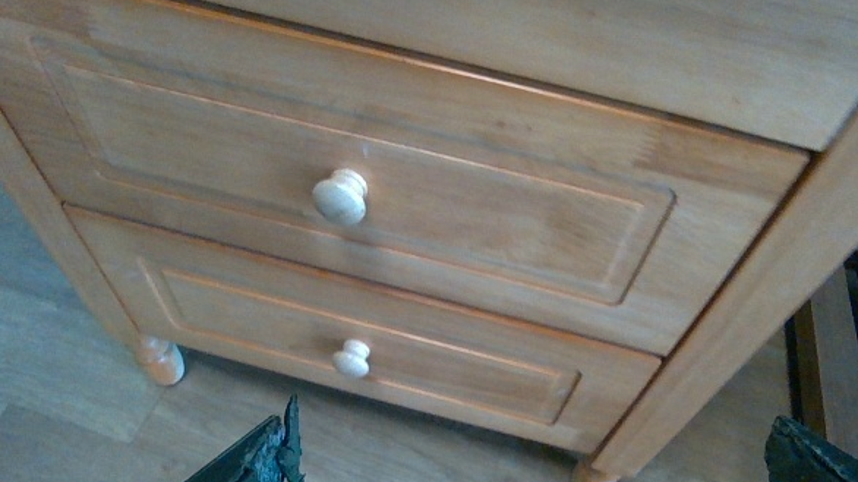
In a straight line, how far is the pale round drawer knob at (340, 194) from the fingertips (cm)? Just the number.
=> 18.9
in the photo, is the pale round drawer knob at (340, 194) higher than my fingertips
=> yes
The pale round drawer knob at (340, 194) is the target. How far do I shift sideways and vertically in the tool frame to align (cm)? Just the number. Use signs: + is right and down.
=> -6.7, 2.1
